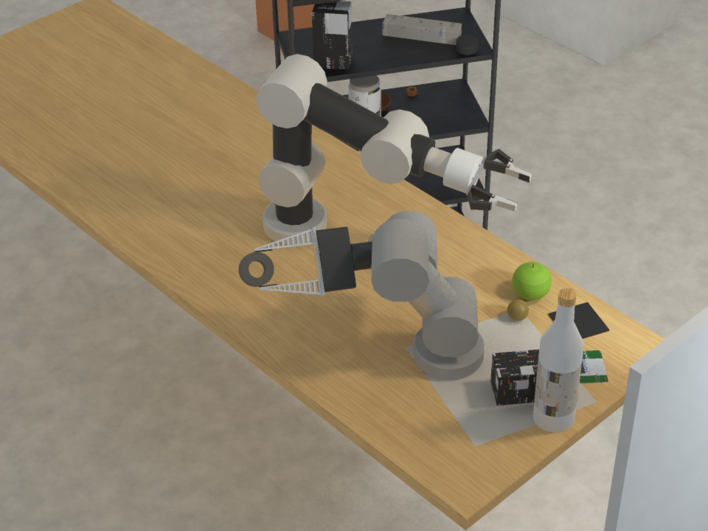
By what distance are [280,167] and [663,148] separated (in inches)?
75.80

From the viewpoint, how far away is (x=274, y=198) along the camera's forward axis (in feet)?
9.457

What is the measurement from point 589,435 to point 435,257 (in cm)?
106.7

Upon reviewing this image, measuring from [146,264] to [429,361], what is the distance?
2.181ft

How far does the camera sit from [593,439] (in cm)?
345.1

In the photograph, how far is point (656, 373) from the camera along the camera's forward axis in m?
1.865

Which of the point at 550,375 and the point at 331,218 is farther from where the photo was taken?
the point at 331,218

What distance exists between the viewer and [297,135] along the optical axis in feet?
9.143

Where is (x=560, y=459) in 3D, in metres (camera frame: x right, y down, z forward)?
(0.503, 0.474, 3.403)

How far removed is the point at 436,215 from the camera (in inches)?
118.46

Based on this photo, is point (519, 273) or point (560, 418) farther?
point (519, 273)

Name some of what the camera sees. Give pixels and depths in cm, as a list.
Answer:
- bottle (559, 369): 242.0 cm

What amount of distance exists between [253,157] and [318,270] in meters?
0.683

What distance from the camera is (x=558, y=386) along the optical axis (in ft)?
8.025

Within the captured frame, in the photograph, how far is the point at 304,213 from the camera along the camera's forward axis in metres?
2.925

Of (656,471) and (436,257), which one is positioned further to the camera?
(436,257)

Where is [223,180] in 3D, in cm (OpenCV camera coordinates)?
(-29.2, -19.0, 311.8)

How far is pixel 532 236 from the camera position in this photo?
406.0 cm
